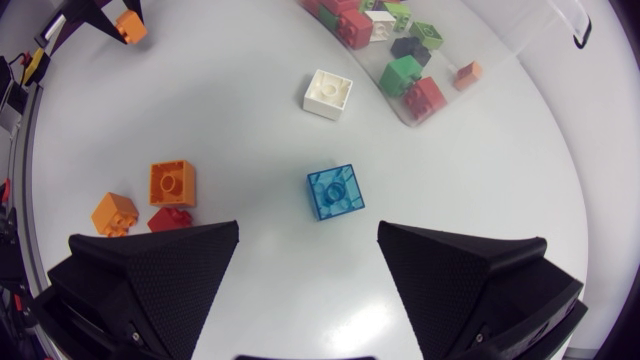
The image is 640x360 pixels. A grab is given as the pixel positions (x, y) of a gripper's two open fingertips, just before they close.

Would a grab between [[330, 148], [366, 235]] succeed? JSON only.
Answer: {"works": true}

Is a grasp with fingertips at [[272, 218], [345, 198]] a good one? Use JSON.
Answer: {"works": false, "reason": "finger_hits_object"}

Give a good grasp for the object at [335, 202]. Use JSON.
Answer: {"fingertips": [[294, 204], [365, 186]]}

